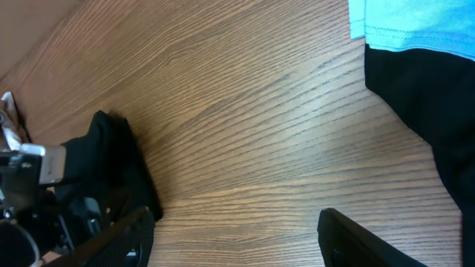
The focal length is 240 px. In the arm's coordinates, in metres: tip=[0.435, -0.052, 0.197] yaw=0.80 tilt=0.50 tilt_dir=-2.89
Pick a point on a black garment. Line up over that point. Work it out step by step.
Black garment: at (421, 78)
Where the gripper would land: (311, 135)
Offset right in the picture ≈ 0.092 m
Offset up in the picture ≈ 0.062 m
Picture right, in the arm's axes = (cos(yaw), sin(yaw)) = (cos(0.80), sin(0.80)) = (0.697, 0.717)
Picture up, in the arm's axes = (-sin(yaw), cos(yaw)) = (-0.717, 0.697)
Move = offset right × picture right + offset up × picture up = 0.092 × (0.697, 0.717) + 0.062 × (-0.717, 0.697) = (0.020, 0.109) m
Goal = tip + move = (0.435, -0.052) + (0.020, 0.109) = (0.455, 0.057) m
Distance to move = √(0.020² + 0.109²) = 0.111 m
Lined up before the move (within 0.02 m)? 0.111 ≥ 0.02, so no
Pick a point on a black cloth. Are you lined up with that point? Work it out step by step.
Black cloth: at (106, 165)
Where the gripper would land: (311, 135)
Offset right in the picture ≈ -0.309 m
Offset up in the picture ≈ -0.071 m
Picture right, in the arm's axes = (cos(yaw), sin(yaw)) = (cos(0.80), sin(0.80)) = (0.697, 0.717)
Picture up, in the arm's axes = (-sin(yaw), cos(yaw)) = (-0.717, 0.697)
Move = offset right × picture right + offset up × picture up = -0.309 × (0.697, 0.717) + (-0.071) × (-0.717, 0.697) = (-0.164, -0.271) m
Goal = tip + move = (0.435, -0.052) + (-0.164, -0.271) = (0.271, -0.323) m
Distance to move = √((-0.164)² + (-0.271)²) = 0.317 m
Lined up (within 0.02 m)? 0.317 ≥ 0.02, so no
